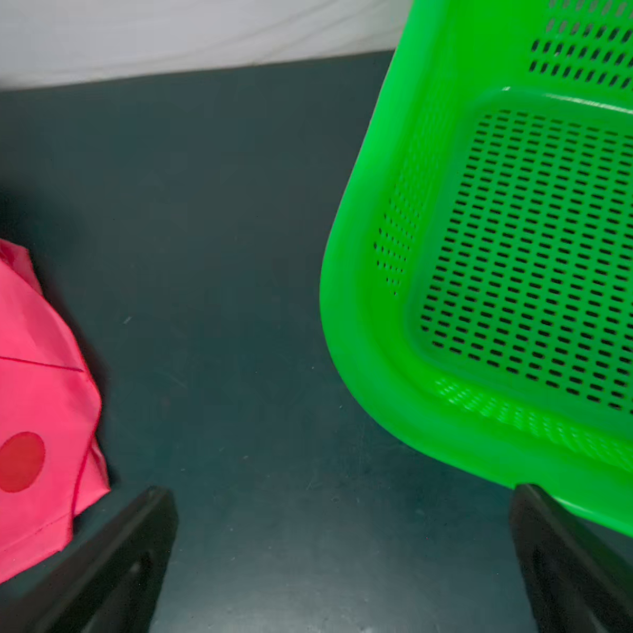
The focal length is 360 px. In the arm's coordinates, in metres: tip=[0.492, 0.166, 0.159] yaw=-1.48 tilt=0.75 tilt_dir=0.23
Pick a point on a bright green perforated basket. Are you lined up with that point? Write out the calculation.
Bright green perforated basket: pixel (577, 265)
Going straight down, the gripper lands at: (362, 460)
Offset right in the image ≈ 0.145 m
Offset up in the image ≈ 0.117 m
Image right, in the arm's axes = (cos(yaw), sin(yaw)) = (cos(-1.48), sin(-1.48)) = (0.091, -0.996)
Image up, in the arm's axes = (-sin(yaw), cos(yaw)) = (0.996, 0.091)
Move = offset right · image right + offset up · image up = 0.145 · (0.091, -0.996) + 0.117 · (0.996, 0.091) = (0.130, -0.134) m
Goal = tip + move = (0.492, 0.166) + (0.130, -0.134) = (0.622, 0.032) m
Length of the move = √(0.130² + (-0.134)²) = 0.187 m
Lined up (within 0.02 m)? 0.187 ≥ 0.02, so no
